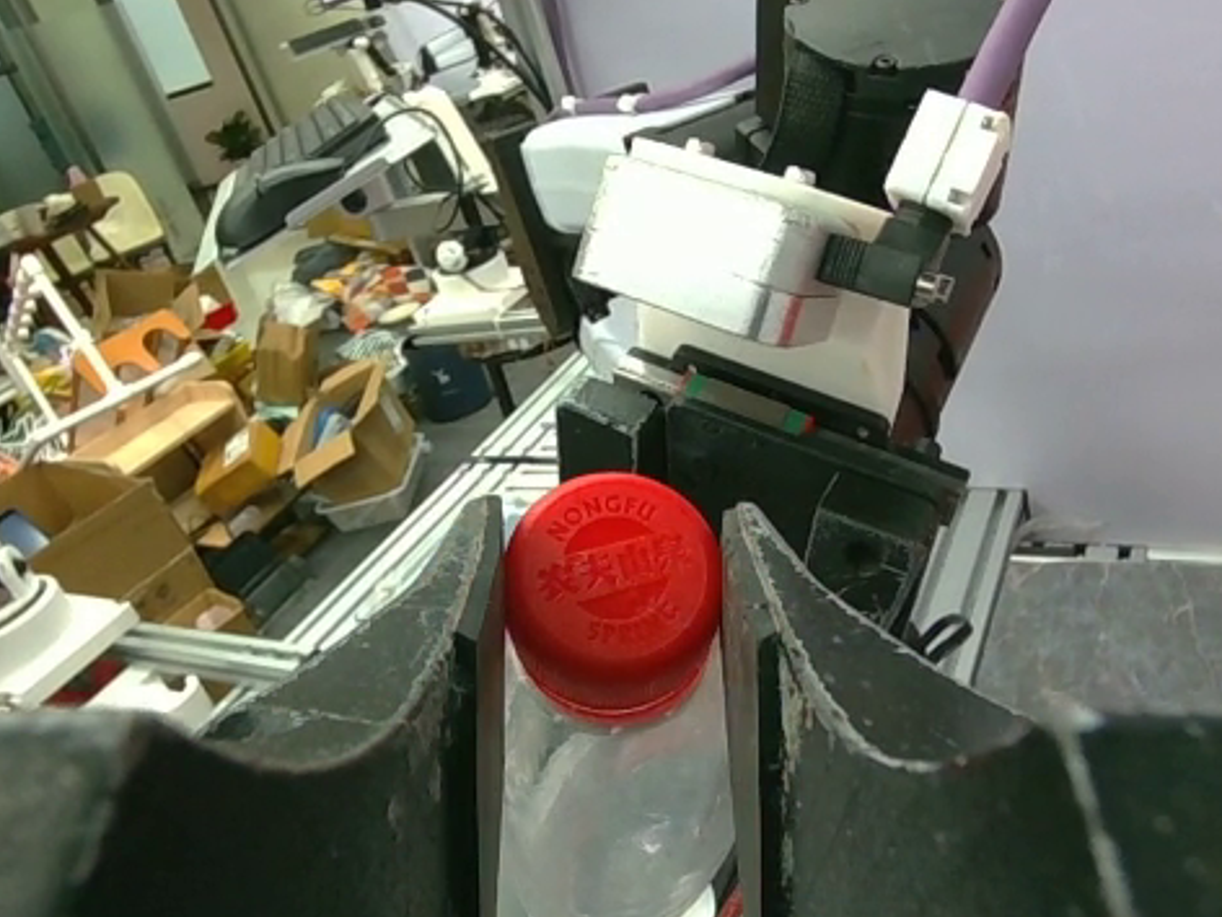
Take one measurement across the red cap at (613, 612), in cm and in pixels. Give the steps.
Physical span ≈ 3.3 cm
Edges: (613, 475), (613, 721)
Span in the image = 721 − 475 = 246 px
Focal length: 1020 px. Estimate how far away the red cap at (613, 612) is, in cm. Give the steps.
Depth = focal length × physical span / span in the image = 1020 × 3.3 / 246 = 13.7 cm
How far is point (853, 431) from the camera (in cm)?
21.4
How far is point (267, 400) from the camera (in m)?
3.146
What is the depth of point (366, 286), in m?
4.418
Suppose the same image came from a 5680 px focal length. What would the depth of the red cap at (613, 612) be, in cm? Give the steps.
Depth = focal length × physical span / span in the image = 5680 × 3.3 / 246 = 76.2 cm
